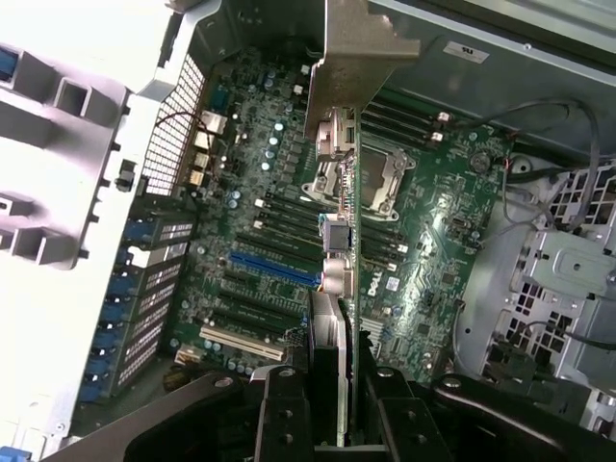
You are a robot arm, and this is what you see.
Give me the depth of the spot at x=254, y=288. ~387 millimeters
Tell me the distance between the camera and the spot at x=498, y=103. ~336 millimeters
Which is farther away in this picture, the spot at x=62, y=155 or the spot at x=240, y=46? the spot at x=62, y=155
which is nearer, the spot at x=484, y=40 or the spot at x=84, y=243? the spot at x=484, y=40
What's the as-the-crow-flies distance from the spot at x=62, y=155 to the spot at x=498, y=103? ~431 millimeters
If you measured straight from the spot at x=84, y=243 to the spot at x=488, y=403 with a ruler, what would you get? ~419 millimeters
